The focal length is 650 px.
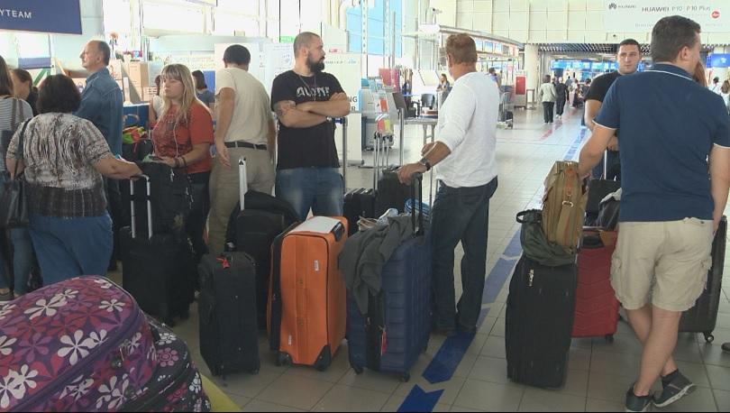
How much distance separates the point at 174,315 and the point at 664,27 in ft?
8.69

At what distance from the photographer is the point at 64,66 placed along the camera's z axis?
666cm

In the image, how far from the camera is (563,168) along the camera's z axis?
104 inches

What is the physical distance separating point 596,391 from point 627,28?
45.7 feet

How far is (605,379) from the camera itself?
8.97ft

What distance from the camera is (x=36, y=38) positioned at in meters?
8.31

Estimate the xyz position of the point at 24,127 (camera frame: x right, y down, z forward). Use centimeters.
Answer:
(-164, -38, 313)

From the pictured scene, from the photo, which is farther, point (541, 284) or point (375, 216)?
point (375, 216)

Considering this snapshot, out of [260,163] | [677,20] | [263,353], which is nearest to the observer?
[677,20]

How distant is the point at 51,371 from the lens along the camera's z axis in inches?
81.9

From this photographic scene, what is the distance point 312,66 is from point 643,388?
2170mm

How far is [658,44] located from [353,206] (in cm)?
196

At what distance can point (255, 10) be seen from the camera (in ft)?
50.7

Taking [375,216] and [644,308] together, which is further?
[375,216]

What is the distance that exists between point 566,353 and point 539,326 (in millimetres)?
153

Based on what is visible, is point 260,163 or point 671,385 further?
point 260,163

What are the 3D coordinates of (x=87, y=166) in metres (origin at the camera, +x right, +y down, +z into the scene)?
(-1.34, -0.19, 3.14)

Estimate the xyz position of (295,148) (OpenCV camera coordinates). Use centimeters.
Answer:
(-37, -30, 341)

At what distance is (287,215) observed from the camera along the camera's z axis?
3164mm

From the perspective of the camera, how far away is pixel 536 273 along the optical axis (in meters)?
2.59

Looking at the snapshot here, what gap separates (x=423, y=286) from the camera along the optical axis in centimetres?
292

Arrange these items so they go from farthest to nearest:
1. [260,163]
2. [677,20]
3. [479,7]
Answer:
[479,7]
[260,163]
[677,20]

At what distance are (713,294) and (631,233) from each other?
3.43 ft
